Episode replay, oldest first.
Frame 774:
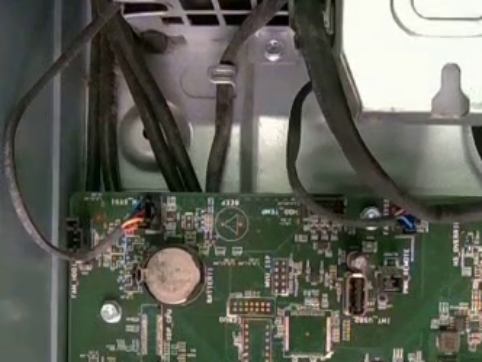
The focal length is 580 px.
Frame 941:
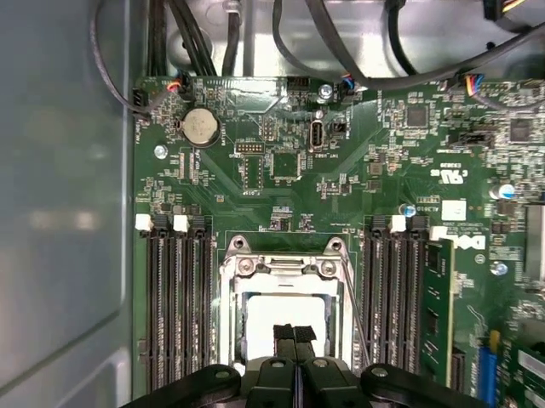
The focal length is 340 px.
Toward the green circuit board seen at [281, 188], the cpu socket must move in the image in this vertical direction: up.
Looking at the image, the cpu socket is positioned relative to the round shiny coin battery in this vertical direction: down.
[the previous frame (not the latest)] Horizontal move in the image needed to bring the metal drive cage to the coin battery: left.
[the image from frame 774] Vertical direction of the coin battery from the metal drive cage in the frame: down
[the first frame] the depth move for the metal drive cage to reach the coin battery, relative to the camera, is farther
